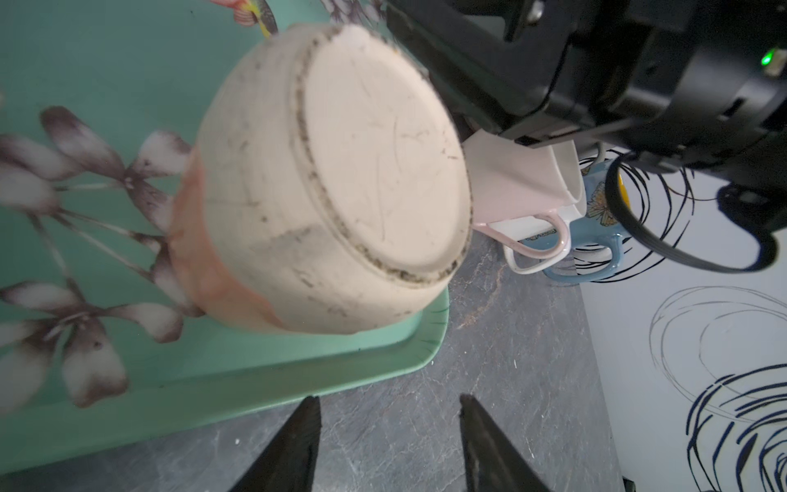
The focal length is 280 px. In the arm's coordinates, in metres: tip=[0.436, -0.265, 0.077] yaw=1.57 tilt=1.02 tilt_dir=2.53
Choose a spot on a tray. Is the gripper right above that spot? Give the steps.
Tray: at (236, 373)
Spot straight below the gripper: (313, 386)
Error right in the image ≈ -0.032 m
Error up in the image ≈ 0.008 m
Image right, in the arm's axes = (cos(yaw), sin(yaw)) = (cos(1.57), sin(1.57)) = (0.001, 1.000)
Image up, in the arm's axes = (-sin(yaw), cos(yaw)) = (-1.000, 0.001)
Move = error right * image right + error up * image up = -0.032 * (0.001, 1.000) + 0.008 * (-1.000, 0.001) = (-0.008, -0.032) m
Target = tip + move = (0.436, -0.265) + (-0.008, -0.032) = (0.428, -0.297) m
Distance to move = sqrt((-0.008)^2 + (-0.032)^2) = 0.033 m
Lined up (within 0.02 m)? 0.033 >= 0.02, so no
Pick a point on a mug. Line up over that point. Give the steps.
Mug: at (526, 183)
Spot straight below the gripper: (313, 386)
Error right in the image ≈ 0.116 m
Error up in the image ≈ 0.120 m
Image right, in the arm's axes = (cos(yaw), sin(yaw)) = (cos(1.57), sin(1.57)) = (0.001, 1.000)
Image up, in the arm's axes = (-sin(yaw), cos(yaw)) = (-1.000, 0.001)
Move = error right * image right + error up * image up = 0.116 * (0.001, 1.000) + 0.120 * (-1.000, 0.001) = (-0.120, 0.116) m
Target = tip + move = (0.436, -0.265) + (-0.120, 0.116) = (0.316, -0.149) m
Distance to move = sqrt((-0.120)^2 + 0.116^2) = 0.167 m
Lined up before moving (within 0.02 m)? 0.167 >= 0.02, so no
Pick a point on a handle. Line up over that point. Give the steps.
Handle: at (613, 243)
Spot straight below the gripper: (313, 386)
Error right in the image ≈ 0.307 m
Error up in the image ≈ 0.117 m
Image right, in the arm's axes = (cos(yaw), sin(yaw)) = (cos(1.57), sin(1.57)) = (0.001, 1.000)
Image up, in the arm's axes = (-sin(yaw), cos(yaw)) = (-1.000, 0.001)
Move = error right * image right + error up * image up = 0.307 * (0.001, 1.000) + 0.117 * (-1.000, 0.001) = (-0.117, 0.307) m
Target = tip + move = (0.436, -0.265) + (-0.117, 0.307) = (0.319, 0.042) m
Distance to move = sqrt((-0.117)^2 + 0.307^2) = 0.329 m
Lined up before moving (within 0.02 m)? 0.329 >= 0.02, so no
